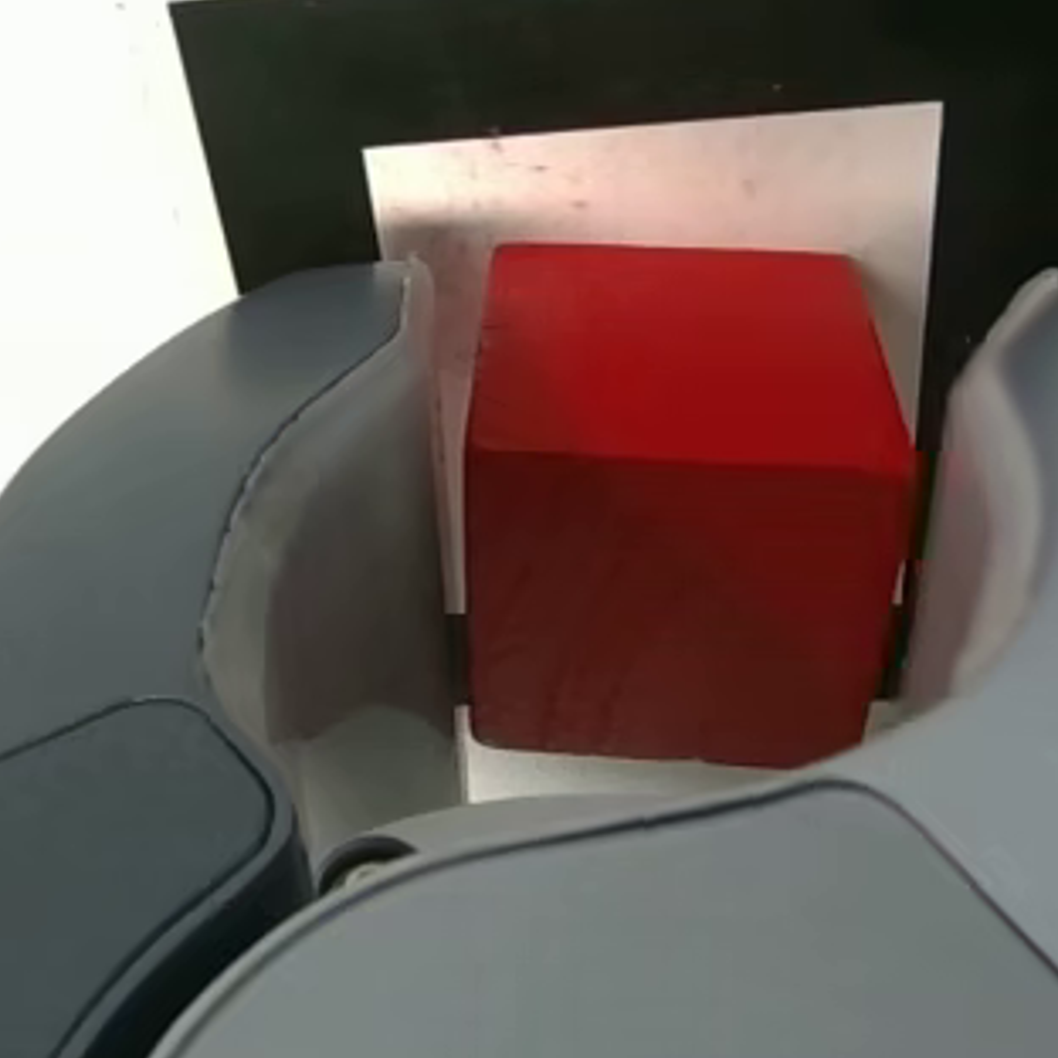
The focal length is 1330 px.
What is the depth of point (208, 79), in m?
0.144
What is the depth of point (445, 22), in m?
0.137
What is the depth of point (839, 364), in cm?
12.7
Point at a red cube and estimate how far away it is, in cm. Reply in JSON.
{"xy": [686, 445], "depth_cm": 11.8}
